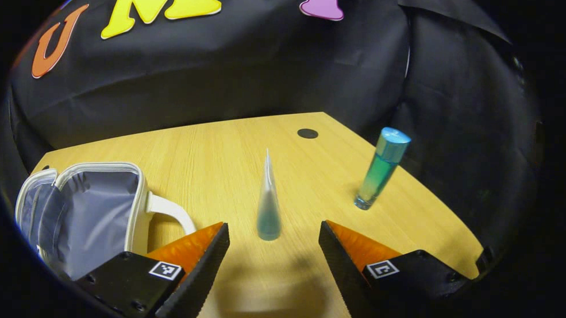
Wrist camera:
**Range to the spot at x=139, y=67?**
The spot at x=139, y=67 sits about 300 mm away.

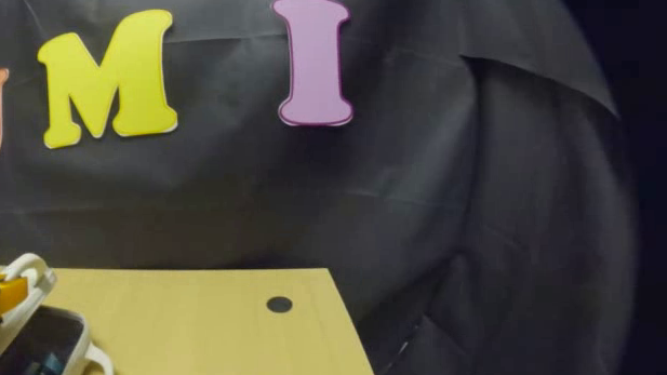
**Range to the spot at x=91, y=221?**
The spot at x=91, y=221 sits about 695 mm away.

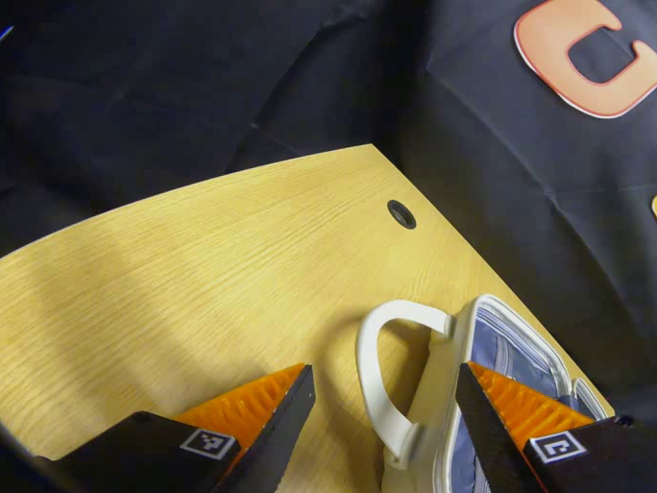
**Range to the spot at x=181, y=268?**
The spot at x=181, y=268 sits about 169 mm away.

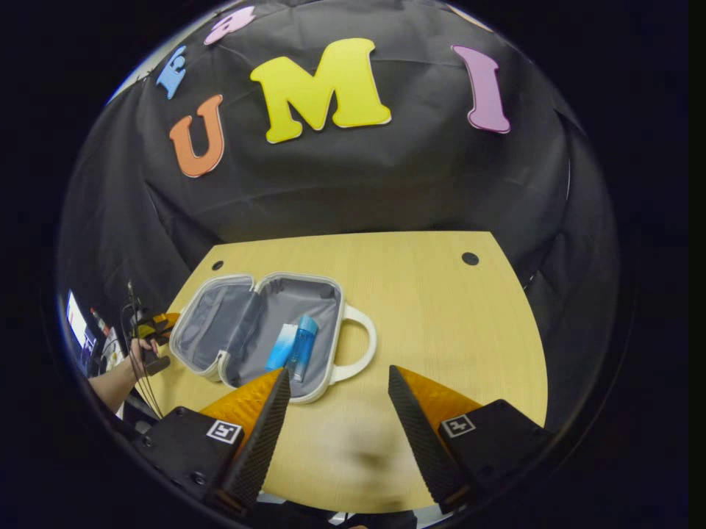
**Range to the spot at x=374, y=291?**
The spot at x=374, y=291 sits about 590 mm away.

